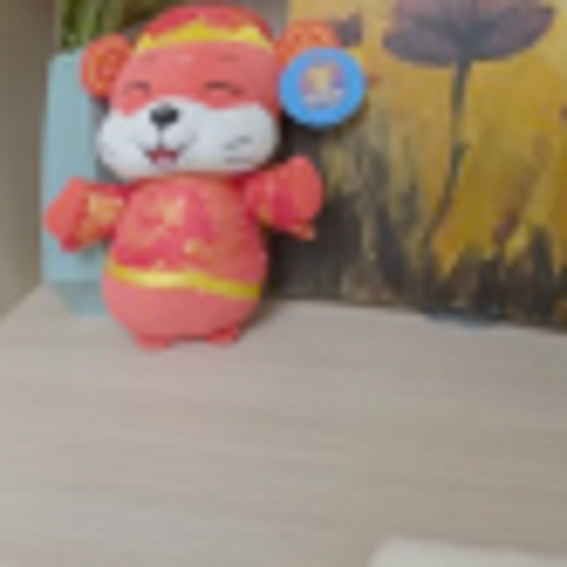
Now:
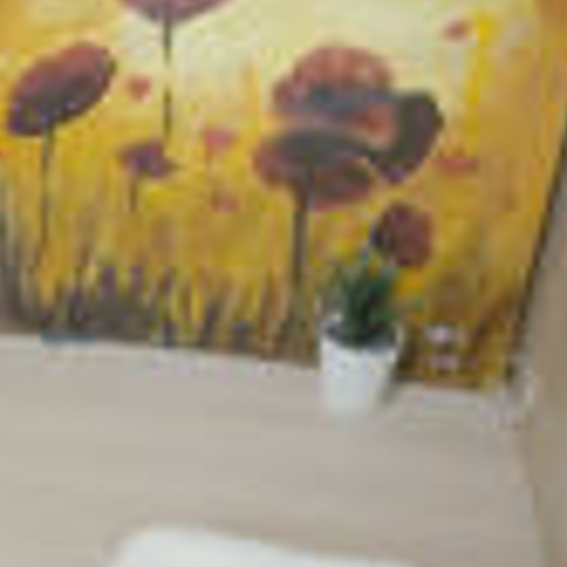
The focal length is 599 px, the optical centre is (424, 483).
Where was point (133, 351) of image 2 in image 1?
[552, 338]
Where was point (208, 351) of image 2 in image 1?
out of view
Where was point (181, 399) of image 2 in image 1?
out of view
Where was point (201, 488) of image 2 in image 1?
out of view
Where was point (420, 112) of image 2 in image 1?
out of view
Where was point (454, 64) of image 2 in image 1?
out of view
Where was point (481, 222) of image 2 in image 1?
out of view
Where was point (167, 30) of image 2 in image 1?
out of view
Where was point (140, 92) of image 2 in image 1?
out of view
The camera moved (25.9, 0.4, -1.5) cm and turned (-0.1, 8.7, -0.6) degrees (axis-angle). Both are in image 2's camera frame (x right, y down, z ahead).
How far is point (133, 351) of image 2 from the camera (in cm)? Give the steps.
In image 1: (552, 338)
Lens distortion: too large to triangulate
Depth by eye: about 42.0 cm
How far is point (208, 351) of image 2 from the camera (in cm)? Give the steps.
In image 1: out of view, so can't triangulate
Depth by eye: about 43.0 cm
